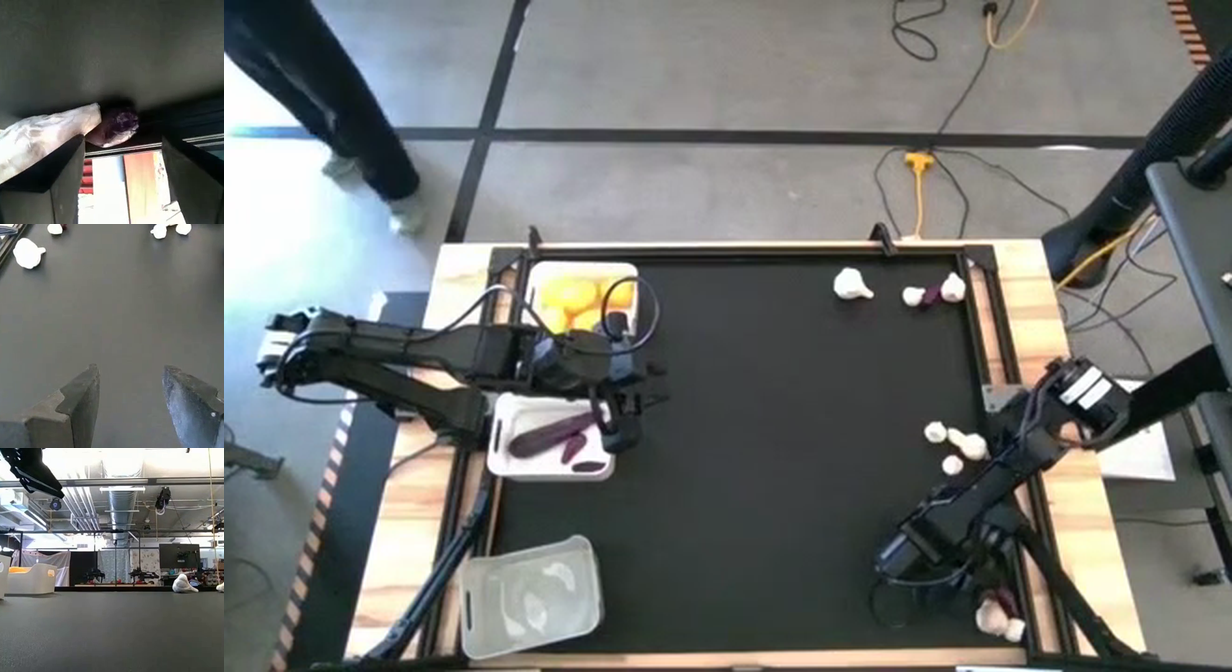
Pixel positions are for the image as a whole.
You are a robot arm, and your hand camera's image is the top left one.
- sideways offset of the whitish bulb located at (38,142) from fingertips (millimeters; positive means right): -50
